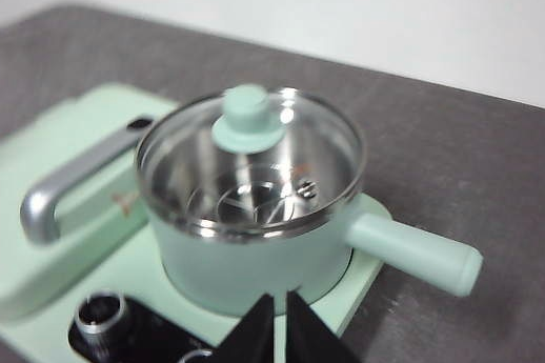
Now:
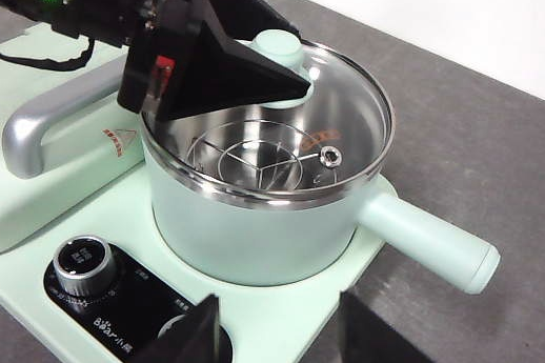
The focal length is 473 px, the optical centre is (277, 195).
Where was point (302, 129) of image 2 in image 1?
[288, 168]
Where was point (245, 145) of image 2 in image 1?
[239, 190]
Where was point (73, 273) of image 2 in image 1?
[93, 326]
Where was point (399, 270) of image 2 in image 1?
[405, 287]
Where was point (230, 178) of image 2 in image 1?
[230, 221]
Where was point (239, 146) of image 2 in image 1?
[233, 192]
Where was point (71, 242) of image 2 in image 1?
[89, 298]
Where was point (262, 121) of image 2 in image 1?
[250, 166]
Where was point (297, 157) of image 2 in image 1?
[288, 193]
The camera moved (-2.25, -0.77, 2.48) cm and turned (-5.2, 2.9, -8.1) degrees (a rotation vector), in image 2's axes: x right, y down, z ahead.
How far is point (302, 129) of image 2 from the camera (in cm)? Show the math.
In image 1: (288, 168)
Lens distortion: small
Corrected for the turn = (288, 168) rotated by (5.2, -2.9, 8.1) degrees = (271, 125)
Disparity in x = 271 - 302 = -31 px
Pixels from centre = 271 - 277 = -6 px
Depth = (focal length × move right - pixels from centre × move ahead) / disparity = (473 × (-2.25) - (-6) × 2.48) / (-31) = (-1064.25 - (-14.88)) / (-31) = -1049.37 / (-31) = 33.9 cm
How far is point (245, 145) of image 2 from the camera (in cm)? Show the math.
In image 1: (239, 190)
Lens distortion: small
Corrected for the turn = (239, 190) rotated by (5.2, -2.9, 8.1) degrees = (219, 140)
Disparity in x = 219 - 245 = -26 px
Pixels from centre = 219 - 277 = -58 px
Depth = (focal length × move right - pixels from centre × move ahead) / disparity = (473 × (-2.25) - (-58) × 2.48) / (-26) = (-1064.25 - (-143.84)) / (-26) = -920.41 / (-26) = 35.4 cm
